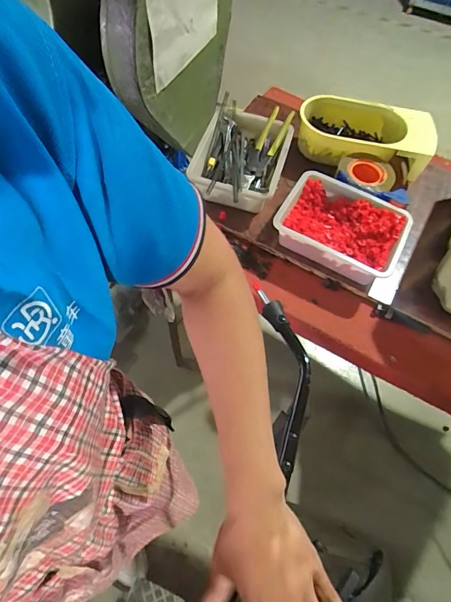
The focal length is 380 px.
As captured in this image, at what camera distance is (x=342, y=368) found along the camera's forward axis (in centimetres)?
151.6

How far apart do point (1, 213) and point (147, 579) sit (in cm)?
122.9

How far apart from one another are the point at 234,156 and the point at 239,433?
0.633m

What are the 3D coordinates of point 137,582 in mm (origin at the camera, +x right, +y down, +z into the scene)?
(-245, 785, 1049)

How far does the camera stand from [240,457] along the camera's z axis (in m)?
0.337

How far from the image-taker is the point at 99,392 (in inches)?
10.33

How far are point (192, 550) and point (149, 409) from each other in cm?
94.1

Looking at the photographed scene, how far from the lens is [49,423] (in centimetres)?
20.8

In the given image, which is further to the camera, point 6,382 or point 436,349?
point 436,349

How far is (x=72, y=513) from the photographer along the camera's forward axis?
27.8cm

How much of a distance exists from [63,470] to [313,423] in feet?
4.091

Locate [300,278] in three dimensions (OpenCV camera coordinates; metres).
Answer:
(0.150, -0.045, 0.748)

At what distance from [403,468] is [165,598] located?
2.847ft

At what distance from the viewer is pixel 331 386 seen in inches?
56.65

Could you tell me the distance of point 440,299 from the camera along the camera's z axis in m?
0.701

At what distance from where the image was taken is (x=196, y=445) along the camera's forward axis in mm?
1291

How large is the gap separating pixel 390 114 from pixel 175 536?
51.57 inches

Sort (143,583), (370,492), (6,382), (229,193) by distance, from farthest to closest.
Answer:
(370,492), (143,583), (229,193), (6,382)

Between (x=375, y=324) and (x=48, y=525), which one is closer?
(x=48, y=525)

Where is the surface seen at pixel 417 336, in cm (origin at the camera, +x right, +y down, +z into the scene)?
(35.4, 6.5, 69.4)

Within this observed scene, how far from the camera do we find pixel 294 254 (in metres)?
0.750

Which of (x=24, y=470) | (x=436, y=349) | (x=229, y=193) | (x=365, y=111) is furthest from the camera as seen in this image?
(x=365, y=111)
